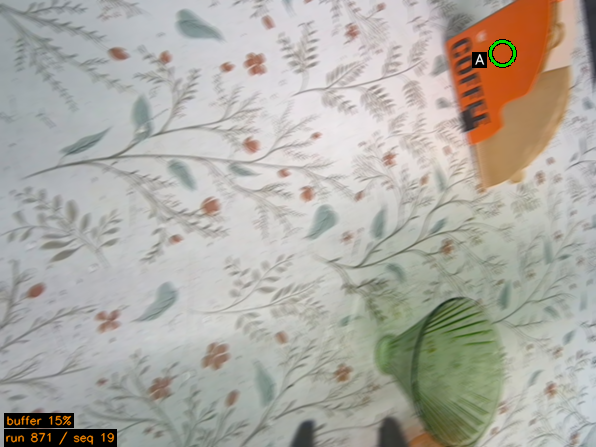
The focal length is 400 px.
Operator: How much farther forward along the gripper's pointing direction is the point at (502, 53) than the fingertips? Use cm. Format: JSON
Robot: {"answer_cm": 35.2}
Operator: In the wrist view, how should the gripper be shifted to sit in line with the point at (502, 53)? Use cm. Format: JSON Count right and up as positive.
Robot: {"right_cm": 16.0, "up_cm": 4.7}
